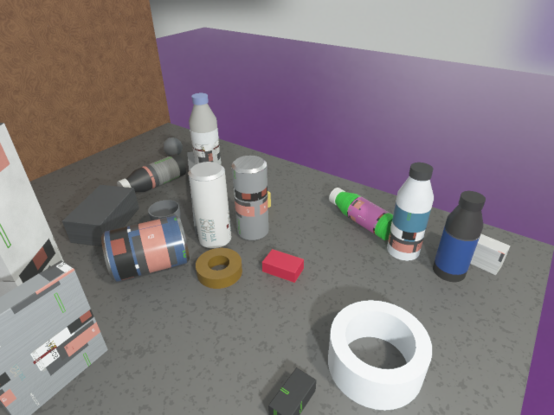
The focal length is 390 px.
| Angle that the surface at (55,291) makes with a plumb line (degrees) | 0 degrees |
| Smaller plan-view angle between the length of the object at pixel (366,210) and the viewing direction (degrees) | 37 degrees |
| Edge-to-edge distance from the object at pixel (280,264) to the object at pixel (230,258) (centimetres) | 3cm |
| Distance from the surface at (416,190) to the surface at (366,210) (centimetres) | 12cm |
